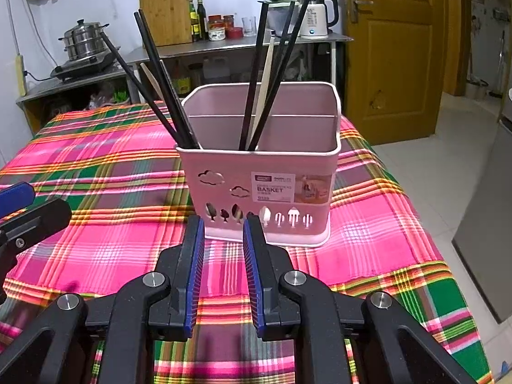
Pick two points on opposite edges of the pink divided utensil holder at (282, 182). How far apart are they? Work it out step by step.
Actual size ≈ 13.7 cm
Edge pixels: (182, 164), (336, 164)
Size in pixels = 336 − 182 = 154 px
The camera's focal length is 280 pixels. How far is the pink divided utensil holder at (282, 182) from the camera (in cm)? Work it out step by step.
Distance = focal length × actual size ÷ size in pixels = 280 × 13.7 ÷ 154 = 24.9 cm
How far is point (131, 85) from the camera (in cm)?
132.7
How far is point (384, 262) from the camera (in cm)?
22.5
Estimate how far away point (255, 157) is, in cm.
23.2
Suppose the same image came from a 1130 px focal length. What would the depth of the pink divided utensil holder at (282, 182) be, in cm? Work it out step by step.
Distance = focal length × actual size ÷ size in pixels = 1130 × 13.7 ÷ 154 = 100.5 cm
